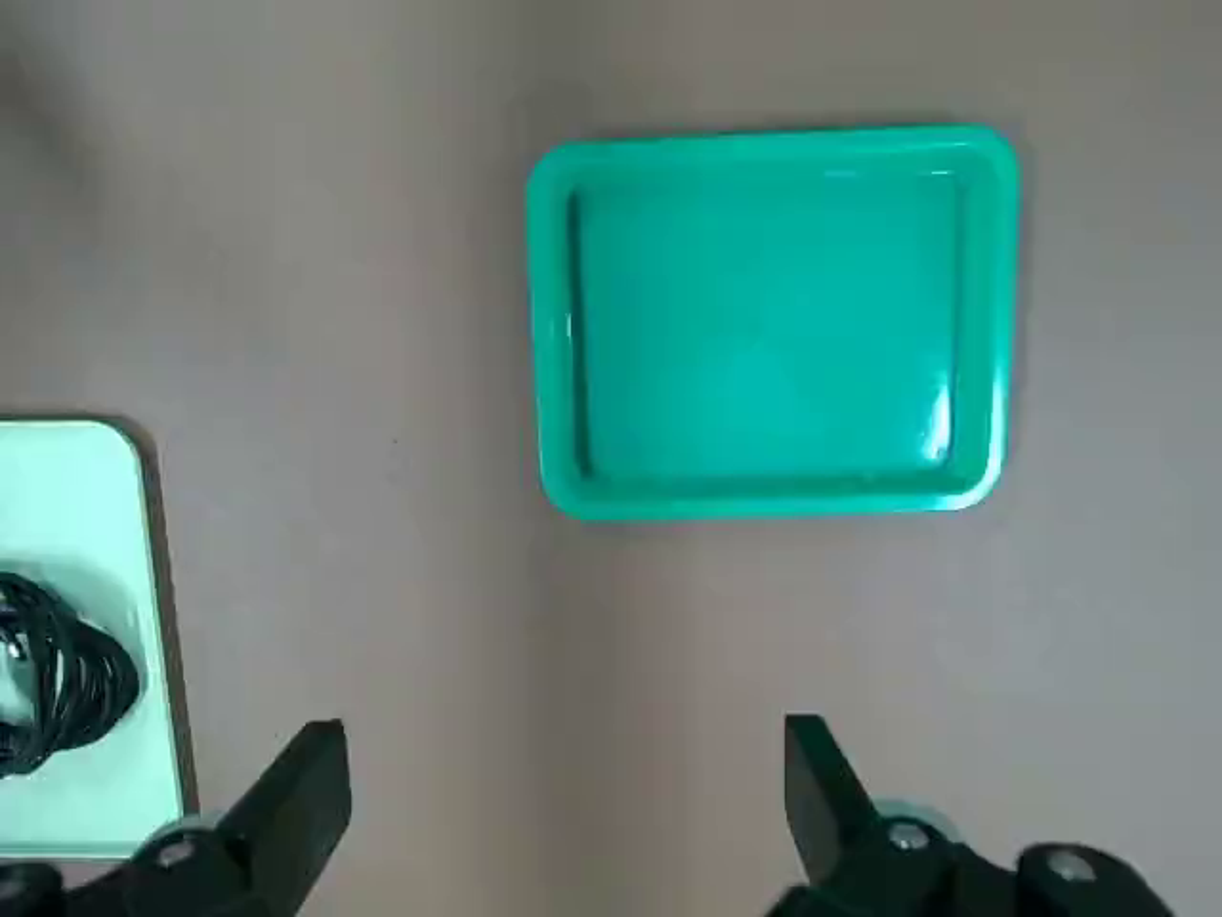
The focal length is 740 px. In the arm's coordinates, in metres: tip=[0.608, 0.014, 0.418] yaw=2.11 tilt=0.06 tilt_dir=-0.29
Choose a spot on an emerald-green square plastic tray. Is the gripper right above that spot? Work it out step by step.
Emerald-green square plastic tray: at (774, 314)
Spot straight below the gripper: (629, 447)
Gap right in the image ≈ 0.107 m
Gap up in the image ≈ 0.099 m
Image right, in the arm's axes = (cos(yaw), sin(yaw)) = (cos(2.11), sin(2.11)) = (-0.513, 0.858)
Image up, in the arm's axes = (-sin(yaw), cos(yaw)) = (-0.858, -0.513)
Move = gap right × image right + gap up × image up = 0.107 × (-0.513, 0.858) + 0.099 × (-0.858, -0.513) = (-0.140, 0.041) m
Goal = tip + move = (0.608, 0.014) + (-0.140, 0.041) = (0.468, 0.055) m
Length of the move = √((-0.140)² + 0.041²) = 0.146 m
Lined up (within 0.02 m)? 0.146 ≥ 0.02, so no
